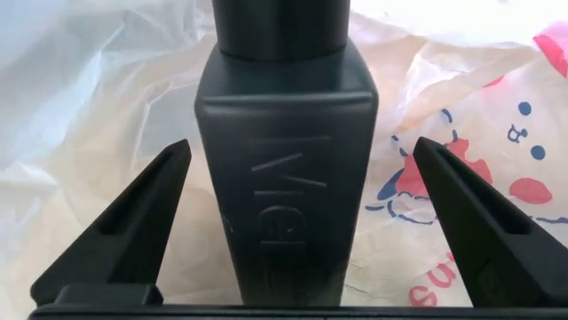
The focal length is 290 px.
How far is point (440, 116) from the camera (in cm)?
16.3
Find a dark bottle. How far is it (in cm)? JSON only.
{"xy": [287, 100], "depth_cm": 5.5}
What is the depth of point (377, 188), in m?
0.155
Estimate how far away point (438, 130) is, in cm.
16.1
